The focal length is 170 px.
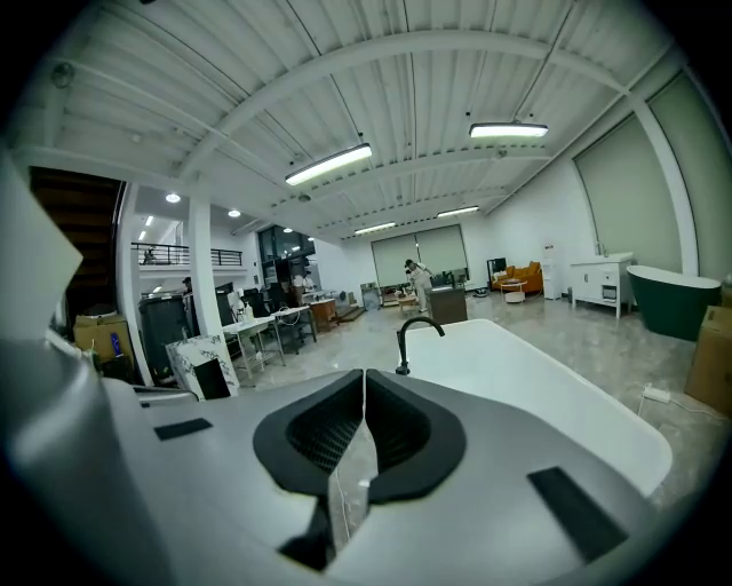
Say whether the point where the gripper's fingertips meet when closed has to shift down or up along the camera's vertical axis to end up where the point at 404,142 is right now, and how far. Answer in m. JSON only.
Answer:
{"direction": "up", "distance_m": 2.229}

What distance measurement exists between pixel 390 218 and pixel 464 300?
11.651 feet

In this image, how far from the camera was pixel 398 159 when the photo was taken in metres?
2.46

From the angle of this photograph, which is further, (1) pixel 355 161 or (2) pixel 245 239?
(2) pixel 245 239

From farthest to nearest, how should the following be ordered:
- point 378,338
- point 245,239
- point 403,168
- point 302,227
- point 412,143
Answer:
point 245,239
point 302,227
point 378,338
point 403,168
point 412,143

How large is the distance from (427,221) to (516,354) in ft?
16.42

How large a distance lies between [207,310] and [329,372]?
173.9 cm

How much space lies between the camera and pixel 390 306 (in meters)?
5.81

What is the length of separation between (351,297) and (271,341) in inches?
117.12

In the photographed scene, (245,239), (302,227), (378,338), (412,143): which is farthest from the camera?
(245,239)

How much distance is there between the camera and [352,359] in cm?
241.2

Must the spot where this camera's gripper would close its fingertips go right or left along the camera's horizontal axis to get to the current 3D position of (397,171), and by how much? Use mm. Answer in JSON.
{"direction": "right", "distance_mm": 527}

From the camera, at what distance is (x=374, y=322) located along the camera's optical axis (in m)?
4.58

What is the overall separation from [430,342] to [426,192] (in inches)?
157.84

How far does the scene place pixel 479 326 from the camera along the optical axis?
1179mm

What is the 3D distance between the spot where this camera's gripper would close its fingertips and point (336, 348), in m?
3.11

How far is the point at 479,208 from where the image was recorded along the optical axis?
4385 millimetres

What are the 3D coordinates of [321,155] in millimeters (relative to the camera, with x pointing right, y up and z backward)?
(-633, 1946, -2072)

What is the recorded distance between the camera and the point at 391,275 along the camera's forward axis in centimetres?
534.9

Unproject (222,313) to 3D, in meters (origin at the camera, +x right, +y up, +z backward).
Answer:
(-2.181, -0.333, -2.184)

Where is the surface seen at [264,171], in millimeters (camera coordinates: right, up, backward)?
(-1507, 1784, -2060)

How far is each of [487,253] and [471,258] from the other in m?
0.55

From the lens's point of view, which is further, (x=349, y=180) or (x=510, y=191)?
(x=510, y=191)

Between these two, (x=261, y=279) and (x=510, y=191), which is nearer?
(x=510, y=191)

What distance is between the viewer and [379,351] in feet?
8.38

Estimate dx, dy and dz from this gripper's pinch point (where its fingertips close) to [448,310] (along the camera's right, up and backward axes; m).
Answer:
(1.127, -0.213, -2.109)

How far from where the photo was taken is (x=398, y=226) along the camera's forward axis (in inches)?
200.94
